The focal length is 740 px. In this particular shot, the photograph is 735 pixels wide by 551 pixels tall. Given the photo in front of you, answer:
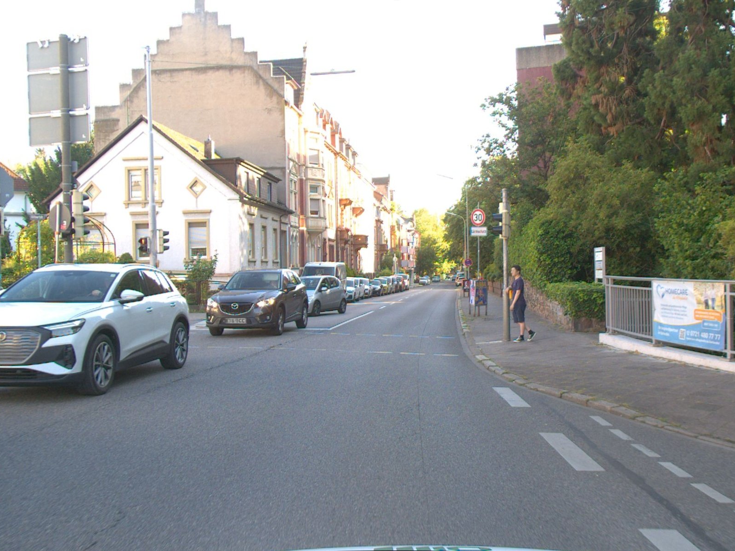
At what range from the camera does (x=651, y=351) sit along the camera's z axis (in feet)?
42.7

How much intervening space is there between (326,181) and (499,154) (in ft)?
119

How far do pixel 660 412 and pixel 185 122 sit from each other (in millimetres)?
49830

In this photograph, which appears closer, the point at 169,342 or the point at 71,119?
the point at 169,342

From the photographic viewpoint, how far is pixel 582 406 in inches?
358

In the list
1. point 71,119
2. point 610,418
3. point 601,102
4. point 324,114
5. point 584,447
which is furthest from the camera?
point 324,114

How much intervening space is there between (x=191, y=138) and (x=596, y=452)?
1989 inches

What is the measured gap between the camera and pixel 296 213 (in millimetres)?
56606

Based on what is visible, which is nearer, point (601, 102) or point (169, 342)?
point (169, 342)

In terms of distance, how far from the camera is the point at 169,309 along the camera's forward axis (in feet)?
38.0

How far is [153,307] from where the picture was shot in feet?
36.0

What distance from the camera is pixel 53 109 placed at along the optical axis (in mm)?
18539

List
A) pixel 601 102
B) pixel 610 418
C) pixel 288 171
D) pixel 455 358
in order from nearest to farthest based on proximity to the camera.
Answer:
1. pixel 610 418
2. pixel 455 358
3. pixel 601 102
4. pixel 288 171

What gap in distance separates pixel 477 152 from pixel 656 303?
23366 millimetres

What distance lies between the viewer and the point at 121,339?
9.83 m

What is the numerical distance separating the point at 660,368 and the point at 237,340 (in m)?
9.87

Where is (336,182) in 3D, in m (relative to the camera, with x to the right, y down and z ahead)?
(-3.10, -8.81, 73.67)

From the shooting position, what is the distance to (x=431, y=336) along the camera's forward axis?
1915cm

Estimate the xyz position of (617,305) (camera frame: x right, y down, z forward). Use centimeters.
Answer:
(509, 59, 1498)

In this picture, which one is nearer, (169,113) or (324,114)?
(169,113)

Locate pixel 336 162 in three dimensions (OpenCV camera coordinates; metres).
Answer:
(-3.08, -10.65, 73.74)

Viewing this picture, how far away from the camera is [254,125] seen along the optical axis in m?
53.3

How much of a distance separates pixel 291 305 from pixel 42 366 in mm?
11324
